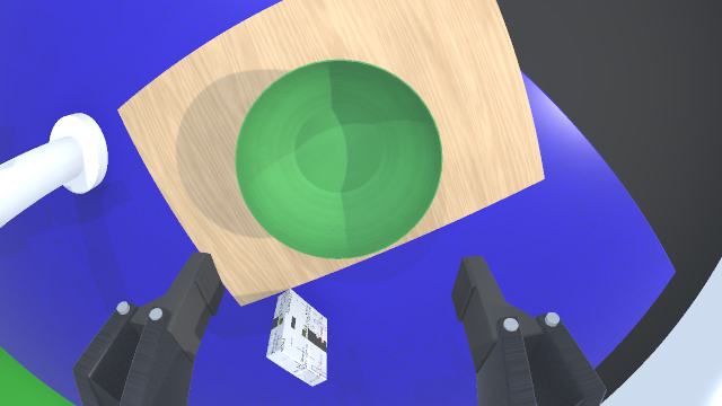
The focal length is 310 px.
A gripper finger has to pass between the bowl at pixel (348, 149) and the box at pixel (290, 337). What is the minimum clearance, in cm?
around 8.7 centimeters
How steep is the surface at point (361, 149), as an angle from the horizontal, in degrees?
around 0°
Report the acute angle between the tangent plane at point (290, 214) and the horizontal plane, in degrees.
around 53°
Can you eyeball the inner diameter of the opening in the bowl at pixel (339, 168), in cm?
around 15.5 centimeters
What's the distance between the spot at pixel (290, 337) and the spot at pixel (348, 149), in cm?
around 18.7 centimeters
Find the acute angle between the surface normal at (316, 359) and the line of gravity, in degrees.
around 90°
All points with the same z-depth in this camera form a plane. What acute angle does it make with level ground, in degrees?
around 23°
